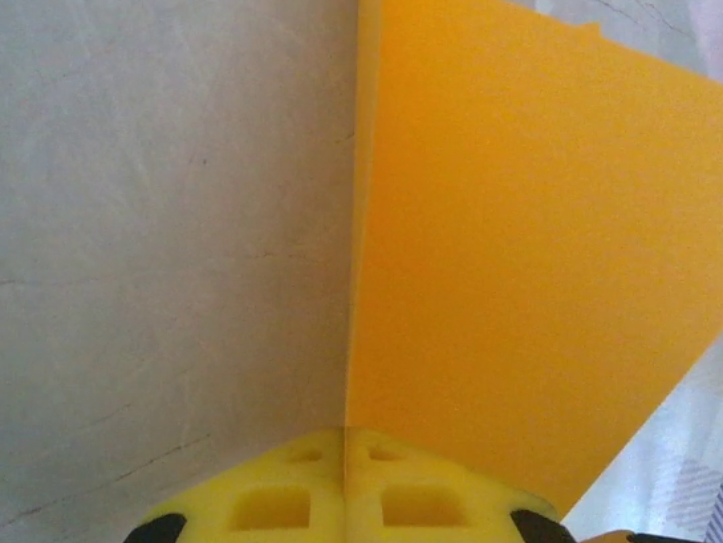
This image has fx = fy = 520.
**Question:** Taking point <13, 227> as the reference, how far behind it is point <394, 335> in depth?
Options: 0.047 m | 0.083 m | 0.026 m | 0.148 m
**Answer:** 0.047 m

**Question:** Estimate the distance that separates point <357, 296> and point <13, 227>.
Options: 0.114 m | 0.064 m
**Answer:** 0.064 m

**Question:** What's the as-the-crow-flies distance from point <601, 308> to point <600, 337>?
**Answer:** 0.006 m.

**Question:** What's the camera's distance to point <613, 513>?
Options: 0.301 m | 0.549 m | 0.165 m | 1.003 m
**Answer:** 0.301 m

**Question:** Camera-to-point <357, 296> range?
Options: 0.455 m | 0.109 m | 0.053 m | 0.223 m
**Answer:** 0.109 m

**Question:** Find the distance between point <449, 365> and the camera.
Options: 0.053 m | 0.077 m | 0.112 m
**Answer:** 0.112 m

